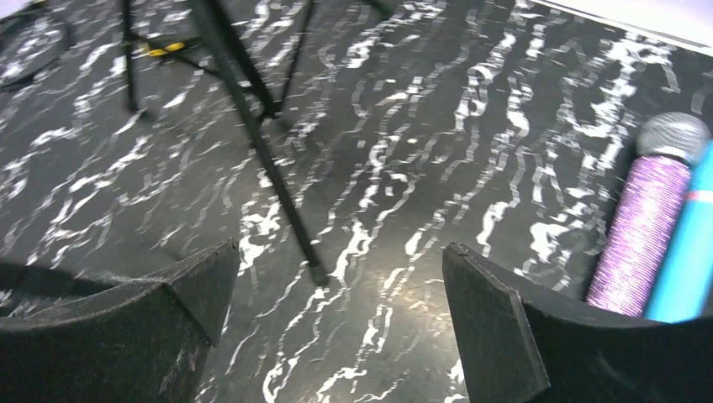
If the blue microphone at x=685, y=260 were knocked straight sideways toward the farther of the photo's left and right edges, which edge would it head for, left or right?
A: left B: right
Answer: A
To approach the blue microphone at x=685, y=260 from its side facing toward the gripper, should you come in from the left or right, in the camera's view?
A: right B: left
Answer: B
